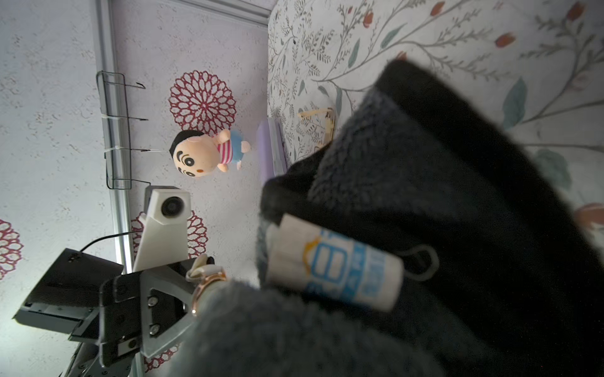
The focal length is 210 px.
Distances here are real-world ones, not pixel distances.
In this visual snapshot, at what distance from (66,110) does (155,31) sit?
26.2 cm

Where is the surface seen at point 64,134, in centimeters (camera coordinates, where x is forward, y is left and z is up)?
(47.7, 53.1, 10.6)

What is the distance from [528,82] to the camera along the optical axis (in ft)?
0.408

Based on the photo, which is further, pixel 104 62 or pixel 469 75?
pixel 104 62

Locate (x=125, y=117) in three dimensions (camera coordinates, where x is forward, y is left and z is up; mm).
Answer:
(495, 407, 148)

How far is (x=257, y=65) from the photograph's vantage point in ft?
2.061

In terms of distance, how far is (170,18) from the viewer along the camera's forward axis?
0.526 meters

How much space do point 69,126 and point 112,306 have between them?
0.526m

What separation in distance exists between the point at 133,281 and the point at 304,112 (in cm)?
32.0

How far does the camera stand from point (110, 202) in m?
0.532

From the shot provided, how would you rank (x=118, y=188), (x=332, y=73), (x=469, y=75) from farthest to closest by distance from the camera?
(x=118, y=188)
(x=332, y=73)
(x=469, y=75)

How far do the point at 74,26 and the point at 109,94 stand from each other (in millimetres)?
142

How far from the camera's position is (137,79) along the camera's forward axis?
515mm

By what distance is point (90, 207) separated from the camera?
517mm

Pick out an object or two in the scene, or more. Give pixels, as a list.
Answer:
- dark grey fleece cloth (425,195)

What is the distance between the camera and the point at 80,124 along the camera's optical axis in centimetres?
48.5

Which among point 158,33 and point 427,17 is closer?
point 427,17

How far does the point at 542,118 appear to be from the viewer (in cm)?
12.0
